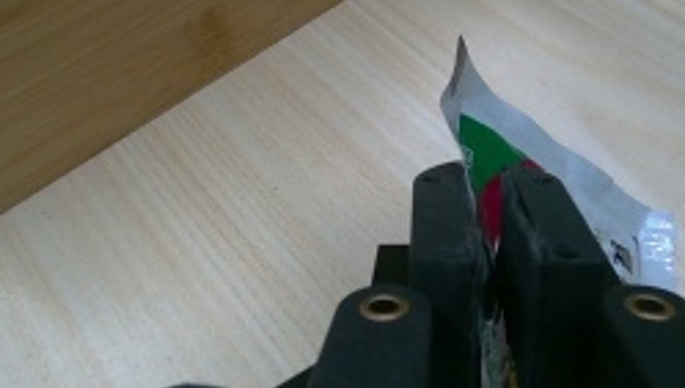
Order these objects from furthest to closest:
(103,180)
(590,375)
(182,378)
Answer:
1. (103,180)
2. (182,378)
3. (590,375)

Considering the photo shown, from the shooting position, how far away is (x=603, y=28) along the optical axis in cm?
17.6

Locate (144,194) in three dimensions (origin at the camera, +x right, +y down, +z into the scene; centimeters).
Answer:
(-5.1, 0.0, 16.7)

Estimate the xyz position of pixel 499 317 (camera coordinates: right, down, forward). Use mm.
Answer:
(23, 18, 87)

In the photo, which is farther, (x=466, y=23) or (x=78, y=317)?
(x=466, y=23)

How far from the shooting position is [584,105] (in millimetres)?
162

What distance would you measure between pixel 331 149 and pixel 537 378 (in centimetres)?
10.1

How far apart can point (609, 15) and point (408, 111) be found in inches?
2.92

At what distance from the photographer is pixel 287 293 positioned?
0.481 ft

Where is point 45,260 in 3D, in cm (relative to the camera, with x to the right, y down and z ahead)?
(-7.2, 1.6, 16.0)

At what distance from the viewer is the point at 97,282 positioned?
155mm

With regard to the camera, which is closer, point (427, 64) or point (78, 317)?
point (78, 317)

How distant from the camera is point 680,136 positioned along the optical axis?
153 millimetres

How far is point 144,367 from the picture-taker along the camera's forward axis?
0.468ft

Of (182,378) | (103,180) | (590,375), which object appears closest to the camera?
(590,375)

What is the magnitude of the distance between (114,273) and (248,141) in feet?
0.15

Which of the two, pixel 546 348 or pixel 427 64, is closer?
pixel 546 348

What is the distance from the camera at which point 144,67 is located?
16.5cm

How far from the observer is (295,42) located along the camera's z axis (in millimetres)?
188

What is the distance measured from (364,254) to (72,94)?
0.08m

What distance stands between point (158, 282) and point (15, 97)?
0.05m

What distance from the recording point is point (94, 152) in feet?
0.57

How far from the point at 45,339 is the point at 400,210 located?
8.7 centimetres
